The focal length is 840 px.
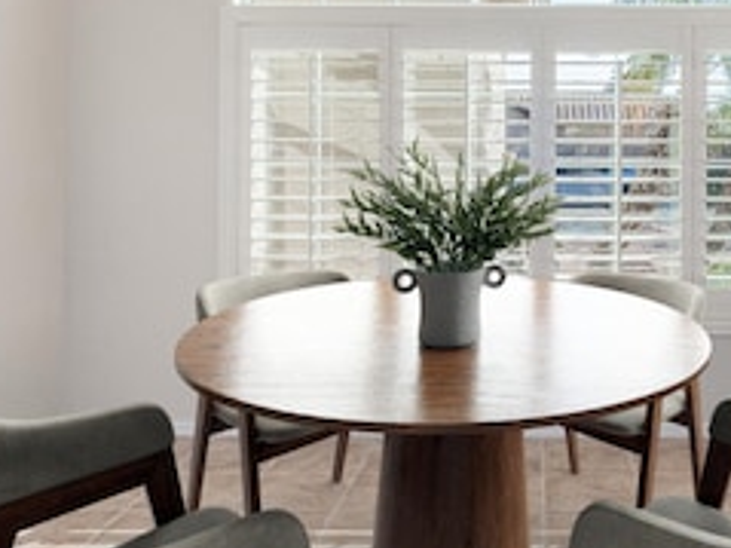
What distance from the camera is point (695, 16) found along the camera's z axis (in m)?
3.18

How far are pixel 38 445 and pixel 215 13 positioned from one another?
7.76 feet

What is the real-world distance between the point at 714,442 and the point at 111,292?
2.82 m

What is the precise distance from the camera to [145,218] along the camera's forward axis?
377cm

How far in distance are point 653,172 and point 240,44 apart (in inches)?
71.0

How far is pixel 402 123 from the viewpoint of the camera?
3.51 metres

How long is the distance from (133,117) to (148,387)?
3.67ft

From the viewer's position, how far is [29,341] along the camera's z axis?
367 cm

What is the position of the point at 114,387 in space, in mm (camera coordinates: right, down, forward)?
(-978, 436, 3878)

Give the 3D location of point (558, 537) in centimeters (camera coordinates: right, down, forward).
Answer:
(61, 79, 261)

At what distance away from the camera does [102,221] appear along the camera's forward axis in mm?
3804

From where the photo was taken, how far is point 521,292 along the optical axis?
7.56 ft

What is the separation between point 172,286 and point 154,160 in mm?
527

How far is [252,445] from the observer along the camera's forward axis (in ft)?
7.90

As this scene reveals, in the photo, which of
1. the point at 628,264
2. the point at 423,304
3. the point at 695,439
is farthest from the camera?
the point at 628,264

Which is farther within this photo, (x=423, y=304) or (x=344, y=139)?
(x=344, y=139)

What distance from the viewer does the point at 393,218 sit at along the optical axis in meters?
1.69

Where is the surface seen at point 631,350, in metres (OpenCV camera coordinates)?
(0.53, 0.15, 1.61)

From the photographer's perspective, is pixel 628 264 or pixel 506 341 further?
pixel 628 264

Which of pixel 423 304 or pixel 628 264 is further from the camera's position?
pixel 628 264

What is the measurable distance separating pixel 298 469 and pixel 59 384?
1.17 m

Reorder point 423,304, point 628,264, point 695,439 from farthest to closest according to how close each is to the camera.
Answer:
1. point 628,264
2. point 695,439
3. point 423,304

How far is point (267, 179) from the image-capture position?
3.68 metres
